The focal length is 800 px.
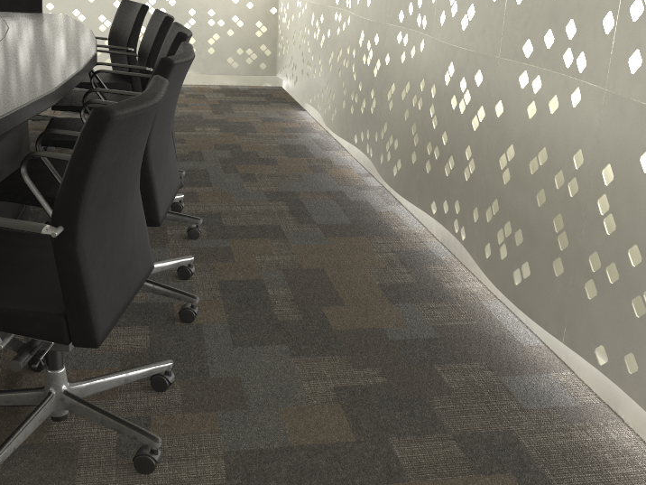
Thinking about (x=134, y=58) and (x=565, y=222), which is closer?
(x=565, y=222)

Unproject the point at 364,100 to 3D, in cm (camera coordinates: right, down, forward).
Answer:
(21, -73, 414)

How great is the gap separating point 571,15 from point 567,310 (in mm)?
742

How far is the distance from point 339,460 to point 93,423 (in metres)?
0.56

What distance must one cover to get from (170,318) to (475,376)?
88cm

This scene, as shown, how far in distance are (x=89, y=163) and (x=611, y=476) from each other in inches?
49.0

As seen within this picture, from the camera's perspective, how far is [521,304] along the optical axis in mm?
2243

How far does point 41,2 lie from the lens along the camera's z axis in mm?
4518

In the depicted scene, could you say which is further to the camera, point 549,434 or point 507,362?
point 507,362

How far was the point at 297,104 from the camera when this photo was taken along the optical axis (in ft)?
19.2

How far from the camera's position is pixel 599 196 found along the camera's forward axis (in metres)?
1.88

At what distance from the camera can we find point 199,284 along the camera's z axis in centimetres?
258

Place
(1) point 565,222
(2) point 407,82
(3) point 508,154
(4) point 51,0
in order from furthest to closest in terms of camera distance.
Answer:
(4) point 51,0, (2) point 407,82, (3) point 508,154, (1) point 565,222

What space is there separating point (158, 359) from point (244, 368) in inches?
9.1

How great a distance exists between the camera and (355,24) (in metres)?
3.99

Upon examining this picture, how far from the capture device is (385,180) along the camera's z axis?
11.4 feet

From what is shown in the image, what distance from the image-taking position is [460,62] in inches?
104

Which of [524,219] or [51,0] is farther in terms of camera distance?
[51,0]

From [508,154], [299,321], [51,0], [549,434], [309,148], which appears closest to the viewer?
[549,434]

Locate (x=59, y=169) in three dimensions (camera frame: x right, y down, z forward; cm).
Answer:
(-77, -21, 233)

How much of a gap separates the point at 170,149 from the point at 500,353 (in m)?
1.09

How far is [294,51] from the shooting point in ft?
18.4

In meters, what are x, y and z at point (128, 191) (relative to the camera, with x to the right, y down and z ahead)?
(-0.38, -0.10, 1.57)
